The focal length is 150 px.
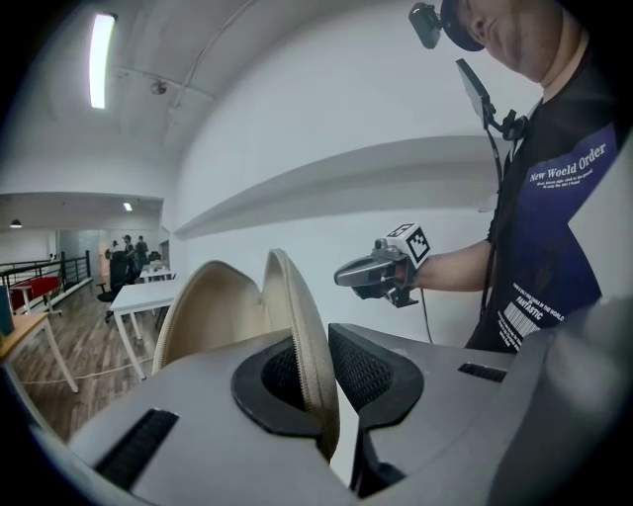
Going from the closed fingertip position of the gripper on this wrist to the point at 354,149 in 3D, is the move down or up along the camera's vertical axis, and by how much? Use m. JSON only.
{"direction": "up", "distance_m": 0.361}

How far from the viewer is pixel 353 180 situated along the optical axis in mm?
574

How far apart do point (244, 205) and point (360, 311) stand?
99.2 cm

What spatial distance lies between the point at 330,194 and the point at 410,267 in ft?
1.637

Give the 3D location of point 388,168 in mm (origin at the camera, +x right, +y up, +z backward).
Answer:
(254, 315, -498)

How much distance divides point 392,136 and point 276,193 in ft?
2.064

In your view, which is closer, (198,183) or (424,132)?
(424,132)

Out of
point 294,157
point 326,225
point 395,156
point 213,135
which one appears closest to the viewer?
point 395,156

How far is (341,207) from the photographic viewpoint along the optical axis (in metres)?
0.608

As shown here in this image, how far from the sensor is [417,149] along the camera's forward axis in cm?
35.2

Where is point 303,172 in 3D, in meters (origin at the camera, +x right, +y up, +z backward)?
(-0.071, 0.310, -0.543)

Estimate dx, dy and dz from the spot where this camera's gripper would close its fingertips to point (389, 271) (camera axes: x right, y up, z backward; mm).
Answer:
(110, 19, -136)

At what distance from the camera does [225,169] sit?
826 millimetres

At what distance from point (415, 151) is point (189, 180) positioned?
227.3cm

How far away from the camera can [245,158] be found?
69.1 centimetres

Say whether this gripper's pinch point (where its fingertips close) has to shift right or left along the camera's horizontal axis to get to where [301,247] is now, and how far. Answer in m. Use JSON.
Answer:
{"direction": "left", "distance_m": 0.107}

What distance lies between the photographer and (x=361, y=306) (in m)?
0.583

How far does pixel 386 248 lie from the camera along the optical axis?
0.278m

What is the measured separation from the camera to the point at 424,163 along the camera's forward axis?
16.72 inches

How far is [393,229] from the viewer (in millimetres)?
509

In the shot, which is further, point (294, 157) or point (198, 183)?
point (198, 183)

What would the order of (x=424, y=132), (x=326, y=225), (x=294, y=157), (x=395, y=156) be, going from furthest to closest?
(x=326, y=225) > (x=294, y=157) > (x=395, y=156) > (x=424, y=132)

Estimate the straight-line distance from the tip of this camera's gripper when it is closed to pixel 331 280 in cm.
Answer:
54.6

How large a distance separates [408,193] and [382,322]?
504 millimetres

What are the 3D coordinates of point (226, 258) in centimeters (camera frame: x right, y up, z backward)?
(-82.7, -6.2, -116.8)

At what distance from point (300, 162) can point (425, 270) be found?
20.46 inches
